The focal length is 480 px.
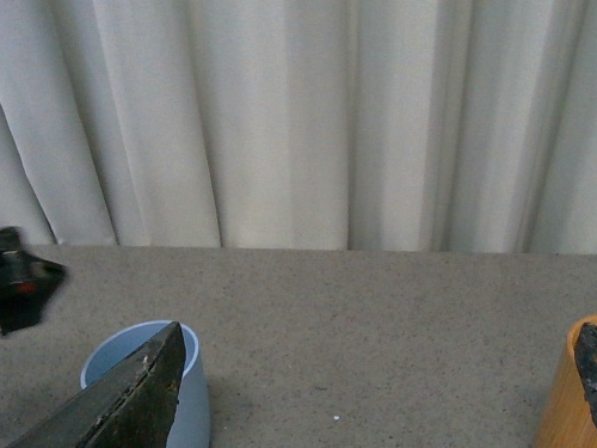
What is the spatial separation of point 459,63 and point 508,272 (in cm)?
26.0

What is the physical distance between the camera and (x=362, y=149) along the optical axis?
60.1 centimetres

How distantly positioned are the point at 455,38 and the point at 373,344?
34.8 centimetres

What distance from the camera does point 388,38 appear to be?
513 mm

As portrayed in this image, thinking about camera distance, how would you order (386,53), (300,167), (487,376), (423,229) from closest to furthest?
(487,376) → (386,53) → (300,167) → (423,229)

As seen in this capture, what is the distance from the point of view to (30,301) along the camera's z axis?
0.32m

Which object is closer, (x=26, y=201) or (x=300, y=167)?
(x=300, y=167)

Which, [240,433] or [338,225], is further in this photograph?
[338,225]

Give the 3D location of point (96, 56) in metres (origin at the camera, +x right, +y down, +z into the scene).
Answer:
(-0.227, -0.189, 0.552)

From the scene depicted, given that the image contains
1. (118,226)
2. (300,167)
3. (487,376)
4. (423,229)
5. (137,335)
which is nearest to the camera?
(137,335)

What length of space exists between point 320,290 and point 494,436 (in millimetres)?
244

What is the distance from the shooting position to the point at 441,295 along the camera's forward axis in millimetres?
540

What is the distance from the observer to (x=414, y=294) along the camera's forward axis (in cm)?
54.5

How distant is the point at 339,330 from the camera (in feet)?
1.64

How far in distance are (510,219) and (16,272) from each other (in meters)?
0.53

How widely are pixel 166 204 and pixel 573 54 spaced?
1.729 feet

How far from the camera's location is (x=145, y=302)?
555 mm

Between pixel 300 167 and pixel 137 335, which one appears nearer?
pixel 137 335

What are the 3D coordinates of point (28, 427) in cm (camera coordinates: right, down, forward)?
(-23.0, 17.4, 41.8)

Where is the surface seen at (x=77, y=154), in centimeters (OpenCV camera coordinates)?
(-26.8, -8.4, 59.4)

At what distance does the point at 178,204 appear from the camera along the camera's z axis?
61.4 centimetres

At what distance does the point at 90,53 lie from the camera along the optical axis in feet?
1.82

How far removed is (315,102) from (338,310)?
0.767 feet
